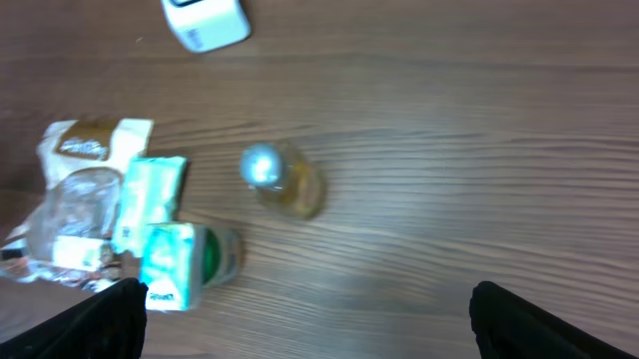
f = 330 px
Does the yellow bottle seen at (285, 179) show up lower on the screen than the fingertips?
No.

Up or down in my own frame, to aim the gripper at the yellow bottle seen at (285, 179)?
It's down in the gripper's frame.

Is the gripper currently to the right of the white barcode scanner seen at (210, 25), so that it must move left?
yes

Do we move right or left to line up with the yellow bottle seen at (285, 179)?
Left, no doubt.

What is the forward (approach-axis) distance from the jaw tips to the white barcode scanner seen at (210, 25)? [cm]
The white barcode scanner seen at (210, 25): 37.5 cm.

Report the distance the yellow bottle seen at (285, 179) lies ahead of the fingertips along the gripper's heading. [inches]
The yellow bottle seen at (285, 179): 6.0 in.

